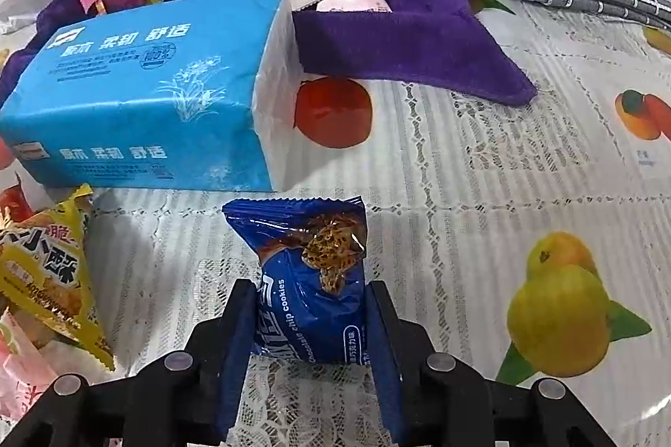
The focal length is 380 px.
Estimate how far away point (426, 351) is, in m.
0.083
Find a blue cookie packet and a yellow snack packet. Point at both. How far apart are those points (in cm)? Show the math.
Blue cookie packet: pixel (310, 243), depth ≈ 12.0 cm
Yellow snack packet: pixel (33, 260), depth ≈ 10.9 cm
Gap across the image ≈ 10.3 cm
Depth gap = 12.0 - 10.9 = 1.1 cm
Straight-line distance = √(gap across the image² + depth gap²) = √(10.3² + 1.1²) = 10.4 cm
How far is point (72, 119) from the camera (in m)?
0.139
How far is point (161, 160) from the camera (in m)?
0.156
